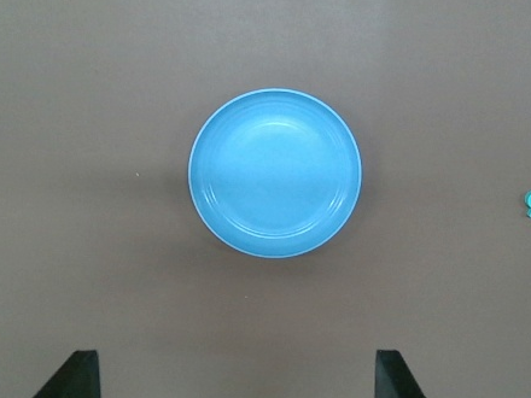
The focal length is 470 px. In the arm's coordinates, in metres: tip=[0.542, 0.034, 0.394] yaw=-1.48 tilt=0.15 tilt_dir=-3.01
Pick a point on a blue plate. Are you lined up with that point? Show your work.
Blue plate: at (276, 159)
Where the gripper would land: (256, 156)
Error right in the image ≈ 0.024 m
Error up in the image ≈ -0.004 m
Image right, in the arm's axes = (cos(yaw), sin(yaw)) = (cos(-1.48), sin(-1.48)) = (0.091, -0.996)
Image up, in the arm's axes = (-sin(yaw), cos(yaw)) = (0.996, 0.091)
Move = error right × image right + error up × image up = 0.024 × (0.091, -0.996) + (-0.004) × (0.996, 0.091) = (-0.002, -0.024) m
Goal = tip + move = (0.542, 0.034) + (-0.002, -0.024) = (0.540, 0.010) m
Distance to move = √((-0.002)² + (-0.024)²) = 0.024 m
Lined up (within 0.02 m)? 0.024 ≥ 0.02, so no
